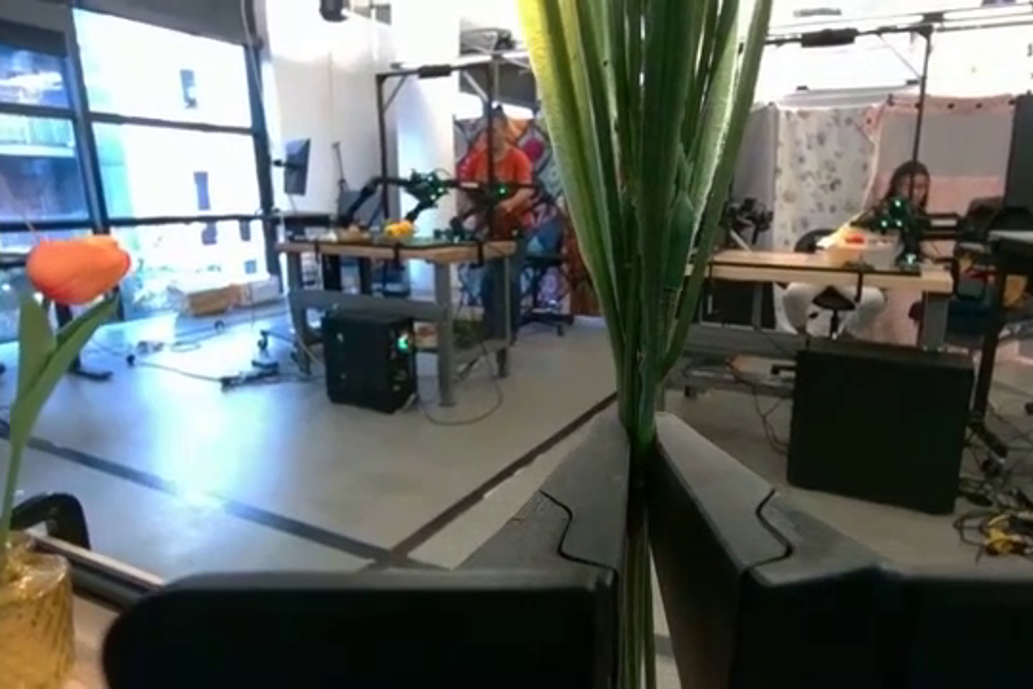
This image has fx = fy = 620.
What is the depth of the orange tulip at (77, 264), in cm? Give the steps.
Actual size ≈ 3.4 cm
Endpoints: (75, 240), (82, 302)
Size in pixels = √((82 - 75)² + (302 - 240)²) = 62 px
Distance = focal length × actual size / size in pixels = 620 × 3.4 / 62 = 34.0 cm
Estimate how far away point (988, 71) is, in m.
3.526
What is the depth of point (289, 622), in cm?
3.4
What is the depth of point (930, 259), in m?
2.686
